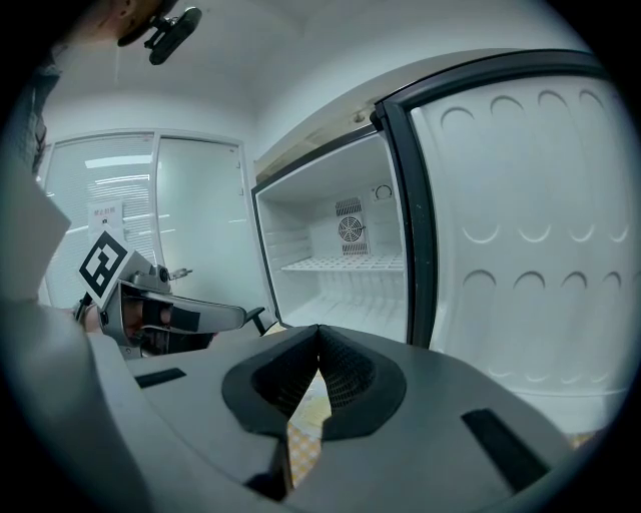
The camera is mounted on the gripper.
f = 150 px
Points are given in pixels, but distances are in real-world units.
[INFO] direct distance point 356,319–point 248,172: 184.4 centimetres
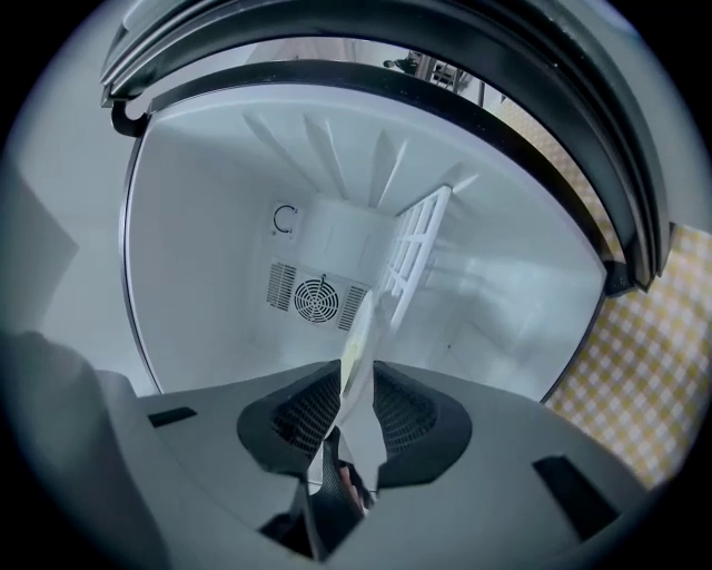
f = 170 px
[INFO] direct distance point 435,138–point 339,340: 31.5 centimetres
